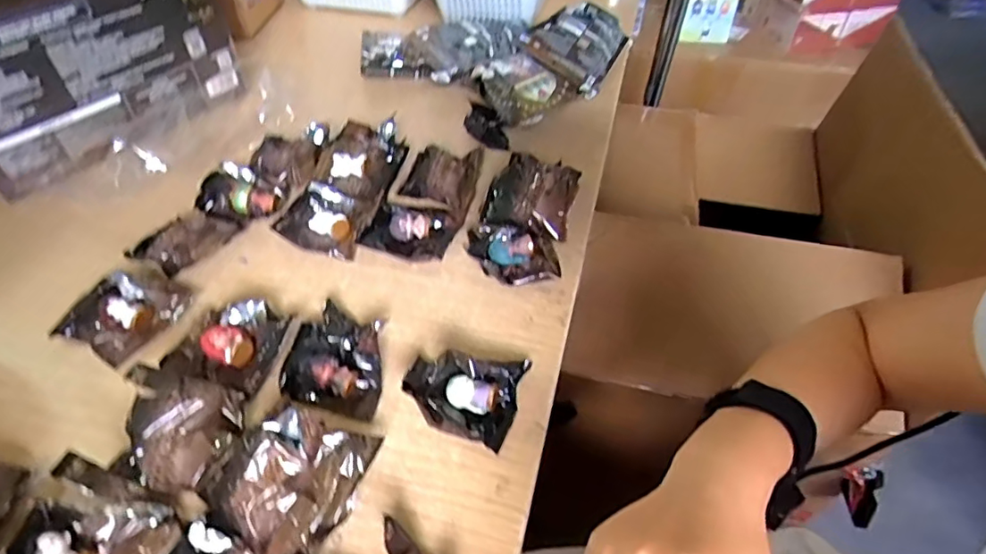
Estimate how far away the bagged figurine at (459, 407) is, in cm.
41.9
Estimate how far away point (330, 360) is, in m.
0.43
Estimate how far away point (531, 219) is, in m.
0.52
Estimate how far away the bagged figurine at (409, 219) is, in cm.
57.1
